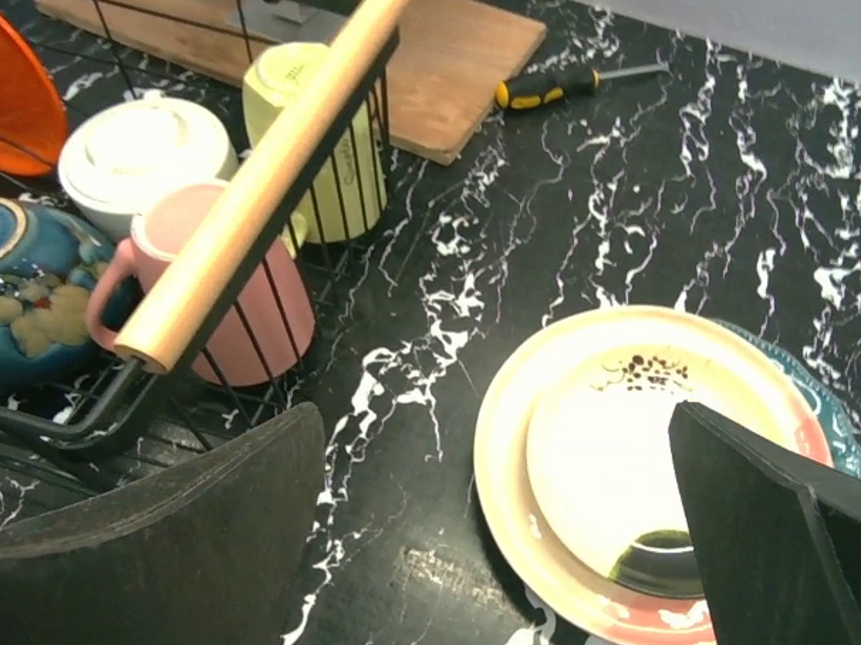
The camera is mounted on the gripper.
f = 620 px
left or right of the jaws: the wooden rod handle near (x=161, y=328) left
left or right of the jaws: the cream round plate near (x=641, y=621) right
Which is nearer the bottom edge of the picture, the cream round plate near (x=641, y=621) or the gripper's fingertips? the cream round plate near (x=641, y=621)
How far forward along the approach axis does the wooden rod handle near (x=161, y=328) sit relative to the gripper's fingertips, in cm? 4.6
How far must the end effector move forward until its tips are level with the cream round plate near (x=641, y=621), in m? 0.006
